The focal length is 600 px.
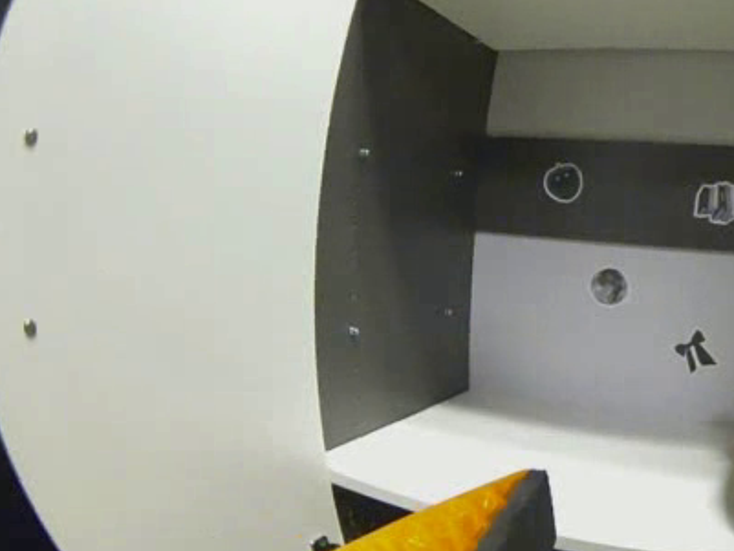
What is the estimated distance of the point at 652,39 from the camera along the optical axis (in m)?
0.480

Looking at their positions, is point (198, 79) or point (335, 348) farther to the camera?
point (335, 348)

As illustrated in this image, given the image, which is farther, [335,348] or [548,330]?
[548,330]

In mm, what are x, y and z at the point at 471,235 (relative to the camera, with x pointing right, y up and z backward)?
(117, 50, -640)

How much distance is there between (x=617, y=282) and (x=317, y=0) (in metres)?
0.412

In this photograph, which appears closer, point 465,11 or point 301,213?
point 301,213

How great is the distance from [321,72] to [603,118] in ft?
1.026

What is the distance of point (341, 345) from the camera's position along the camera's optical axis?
0.485 m

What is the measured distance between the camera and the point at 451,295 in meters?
0.617

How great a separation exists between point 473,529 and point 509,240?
20.54 inches

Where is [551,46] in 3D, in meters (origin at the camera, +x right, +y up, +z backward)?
(0.181, 0.279, -0.564)

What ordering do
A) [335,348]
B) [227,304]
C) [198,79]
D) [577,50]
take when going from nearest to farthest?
1. [198,79]
2. [227,304]
3. [335,348]
4. [577,50]

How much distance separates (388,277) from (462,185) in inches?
6.14

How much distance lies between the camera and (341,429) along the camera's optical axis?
19.25 inches

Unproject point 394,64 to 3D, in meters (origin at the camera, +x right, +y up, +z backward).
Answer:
(0.011, 0.202, -0.488)

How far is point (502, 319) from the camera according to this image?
631mm

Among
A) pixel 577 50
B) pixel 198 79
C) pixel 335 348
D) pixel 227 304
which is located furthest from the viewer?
pixel 577 50

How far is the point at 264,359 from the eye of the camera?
0.407 m

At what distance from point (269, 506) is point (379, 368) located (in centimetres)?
18.5

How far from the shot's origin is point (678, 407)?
0.518 meters

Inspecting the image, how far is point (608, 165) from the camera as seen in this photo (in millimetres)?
545

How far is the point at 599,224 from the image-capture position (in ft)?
1.820

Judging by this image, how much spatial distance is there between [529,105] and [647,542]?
0.499 meters
